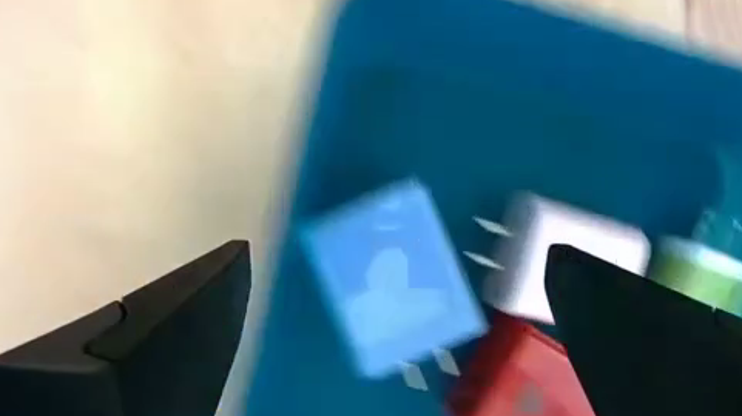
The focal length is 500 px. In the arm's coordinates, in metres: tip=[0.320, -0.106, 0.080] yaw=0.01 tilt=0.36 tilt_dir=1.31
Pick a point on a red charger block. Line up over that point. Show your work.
Red charger block: pixel (519, 404)
Spot straight below the gripper: (364, 234)
Offset right in the picture ≈ 0.056 m
Offset up in the picture ≈ -0.063 m
Picture right, in the arm's axes = (cos(yaw), sin(yaw)) = (cos(0.01), sin(0.01)) = (1.000, 0.010)
Picture up, in the arm's axes = (-sin(yaw), cos(yaw)) = (-0.010, 1.000)
Move = offset right · picture right + offset up · picture up = 0.056 · (1.000, 0.010) + (-0.063) · (-0.010, 1.000) = (0.057, -0.062) m
New position = tip + move = (0.320, -0.106) + (0.057, -0.062) = (0.377, -0.168) m
Length of the move = √(0.057² + (-0.062)²) = 0.084 m
Lined up before the move (within 0.02 m)? 0.084 ≥ 0.02, so no
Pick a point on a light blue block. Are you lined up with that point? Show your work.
Light blue block: pixel (401, 302)
Spot straight below the gripper: (364, 234)
Offset right in the picture ≈ 0.013 m
Offset up in the picture ≈ -0.024 m
Picture right, in the arm's axes = (cos(yaw), sin(yaw)) = (cos(0.01), sin(0.01)) = (1.000, 0.010)
Picture up, in the arm's axes = (-sin(yaw), cos(yaw)) = (-0.010, 1.000)
Move = offset right · picture right + offset up · picture up = 0.013 · (1.000, 0.010) + (-0.024) · (-0.010, 1.000) = (0.013, -0.024) m
New position = tip + move = (0.320, -0.106) + (0.013, -0.024) = (0.333, -0.130) m
Length of the move = √(0.013² + (-0.024)²) = 0.027 m
Lined up (within 0.02 m)? 0.027 ≥ 0.02, so no
